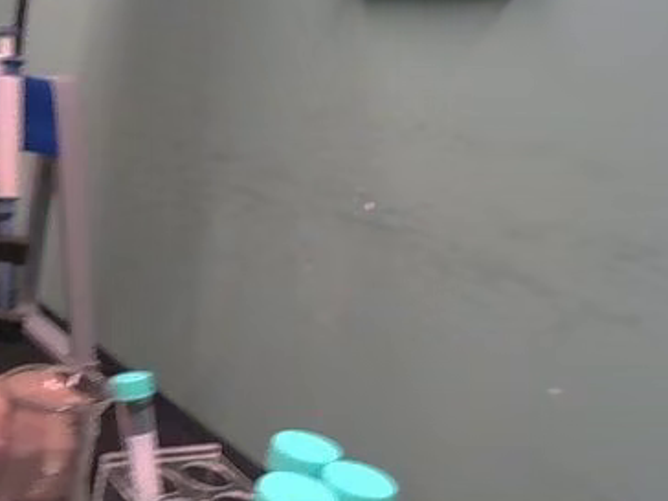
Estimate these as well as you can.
how far away is the spot at pixel 652,44 from the camera in this shot ~76.5 cm
If I'm looking through this camera, how far away is the spot at pixel 527,380? ~83.0 cm
Assess if the spot at pixel 169,432 is at a larger distance from the camera than the spot at pixel 584,303. (yes/no) no
Guess how far the spot at pixel 599,272 is from the lens. ~78.5 cm
Depth to the spot at pixel 481,204, please. ~88.2 cm
Distance of the spot at pixel 536,344 relative to the spot at pixel 652,44? ~31.8 cm
